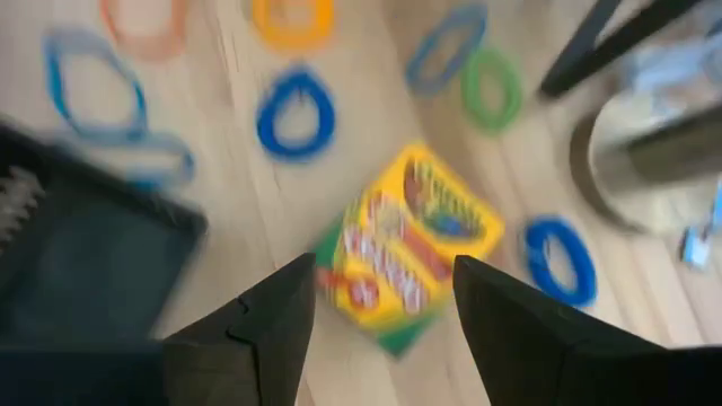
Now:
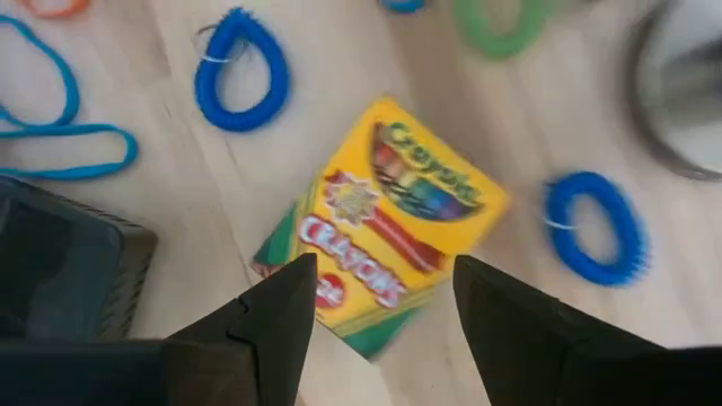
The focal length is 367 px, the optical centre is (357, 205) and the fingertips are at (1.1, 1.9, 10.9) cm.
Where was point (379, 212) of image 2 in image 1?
[408, 229]
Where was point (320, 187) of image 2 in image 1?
[364, 206]
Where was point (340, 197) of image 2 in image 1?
[378, 215]
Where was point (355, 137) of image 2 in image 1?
[394, 168]
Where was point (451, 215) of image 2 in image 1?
[463, 236]
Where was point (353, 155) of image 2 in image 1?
[392, 181]
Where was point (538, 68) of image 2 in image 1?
[515, 142]
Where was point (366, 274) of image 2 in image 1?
[395, 281]
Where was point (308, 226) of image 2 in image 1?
[351, 236]
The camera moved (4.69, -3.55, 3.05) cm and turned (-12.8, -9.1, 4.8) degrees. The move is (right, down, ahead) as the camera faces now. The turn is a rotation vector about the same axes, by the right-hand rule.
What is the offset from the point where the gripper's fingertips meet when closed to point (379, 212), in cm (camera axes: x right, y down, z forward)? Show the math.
In image 1: (408, 229)
Lens distortion: small
Without the rotation = (408, 229) rotated by (12.8, 9.1, -4.8) degrees = (469, 139)
Shift in x = 469 - 379 = 90 px
Pixels from centre = 469 - 357 = 112 px
Depth = (focal length · move right - pixels from centre · move ahead) / shift = (367 · 4.69 - 112 · 3.05) / 90 = (1721.23 - 341.6) / 90 = 1379.63 / 90 = 15.3 cm
Right of the camera = (x - centre x) · depth / focal length = (379 - 357) · 15.3 / 367 = 0.9 cm
Down from the camera = (y - centre y) · depth / focal length = (212 - 205) · 15.3 / 367 = 0.3 cm
Offset = (right, down, depth) - fingertips = (0.9, 0.3, 15.3) - (1.1, 1.9, 10.9) = (-0.2, -1.6, 4.4) cm
Would the fingertips close on that exact spot? no
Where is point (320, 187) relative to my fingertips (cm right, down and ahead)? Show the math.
In image 1: (364, 206)
Lens distortion: small
Without the rotation = (364, 206) rotated by (12.8, 9.1, -4.8) degrees = (421, 119)
Shift in x = 421 - 320 = 101 px
Pixels from centre = 421 - 357 = 64 px
Depth = (focal length · move right - pixels from centre · move ahead) / shift = (367 · 4.69 - 64 · 3.05) / 101 = (1721.23 - 195.2) / 101 = 1526.03 / 101 = 15.1 cm
Right of the camera = (x - centre x) · depth / focal length = (320 - 357) · 15.1 / 367 = -1.5 cm
Down from the camera = (y - centre y) · depth / focal length = (187 - 205) · 15.1 / 367 = -0.7 cm
Offset = (right, down, depth) - fingertips = (-1.5, -0.7, 15.1) - (1.1, 1.9, 10.9) = (-2.6, -2.6, 4.2) cm
Would the fingertips close on that exact spot? no
